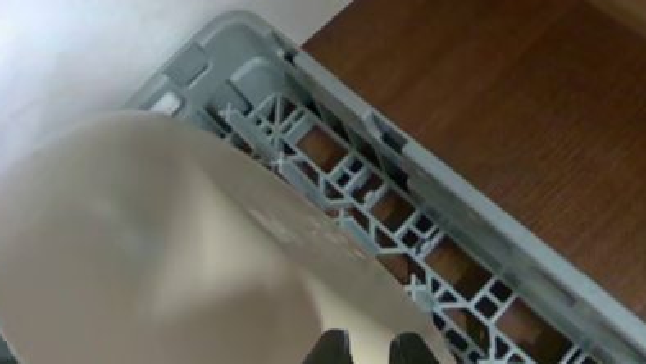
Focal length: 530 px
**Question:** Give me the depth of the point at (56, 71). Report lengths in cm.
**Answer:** Approx. 34.6 centimeters.

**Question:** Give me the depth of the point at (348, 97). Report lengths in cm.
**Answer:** Approx. 31.2 centimeters.

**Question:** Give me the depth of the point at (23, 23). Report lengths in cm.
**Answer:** Approx. 31.4 centimeters.

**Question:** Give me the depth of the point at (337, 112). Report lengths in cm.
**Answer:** Approx. 34.1 centimeters.

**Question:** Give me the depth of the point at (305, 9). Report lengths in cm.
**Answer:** Approx. 43.6 centimeters.

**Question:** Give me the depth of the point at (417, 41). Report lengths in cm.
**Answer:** Approx. 42.5 centimeters.

